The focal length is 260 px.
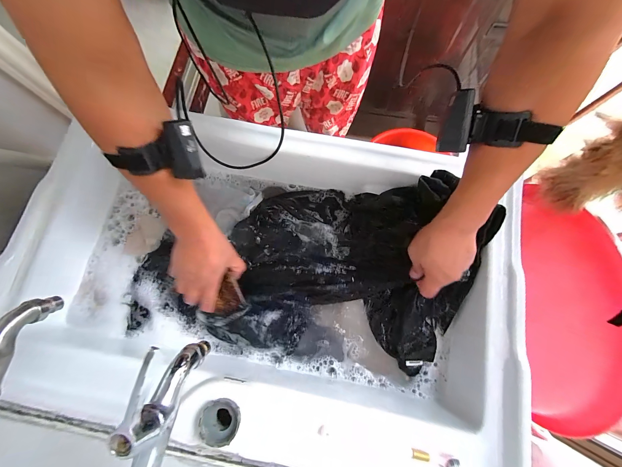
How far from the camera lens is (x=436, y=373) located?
465 mm

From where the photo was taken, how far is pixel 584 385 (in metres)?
0.45

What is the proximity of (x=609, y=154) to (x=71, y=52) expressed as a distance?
0.68 meters

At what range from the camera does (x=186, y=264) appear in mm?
419

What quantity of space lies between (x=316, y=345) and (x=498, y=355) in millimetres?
287

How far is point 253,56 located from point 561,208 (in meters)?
0.61

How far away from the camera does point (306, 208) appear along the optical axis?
54.3 centimetres

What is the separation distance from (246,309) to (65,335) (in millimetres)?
295

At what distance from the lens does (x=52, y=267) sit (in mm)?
451

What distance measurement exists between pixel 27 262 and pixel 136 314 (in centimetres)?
18.0

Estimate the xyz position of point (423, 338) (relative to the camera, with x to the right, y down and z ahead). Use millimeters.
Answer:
(197, 183, 460)

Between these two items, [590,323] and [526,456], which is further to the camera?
[590,323]

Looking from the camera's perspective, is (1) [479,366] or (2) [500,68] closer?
(2) [500,68]

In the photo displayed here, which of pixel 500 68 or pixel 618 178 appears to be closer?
pixel 500 68

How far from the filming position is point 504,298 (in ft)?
1.34

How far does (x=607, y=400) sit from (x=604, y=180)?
0.34m

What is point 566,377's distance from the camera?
0.47 meters

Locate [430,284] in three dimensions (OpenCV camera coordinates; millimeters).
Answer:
(181, 77, 399)

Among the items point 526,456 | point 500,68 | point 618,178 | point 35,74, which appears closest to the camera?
point 500,68

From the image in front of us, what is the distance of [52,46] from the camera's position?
24.2 centimetres

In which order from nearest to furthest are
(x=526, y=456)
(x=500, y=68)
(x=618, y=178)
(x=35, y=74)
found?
(x=500, y=68) → (x=526, y=456) → (x=618, y=178) → (x=35, y=74)

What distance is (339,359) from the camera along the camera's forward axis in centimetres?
47.7

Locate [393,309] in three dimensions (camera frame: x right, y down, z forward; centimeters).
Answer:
(14.8, 13.6, 47.4)
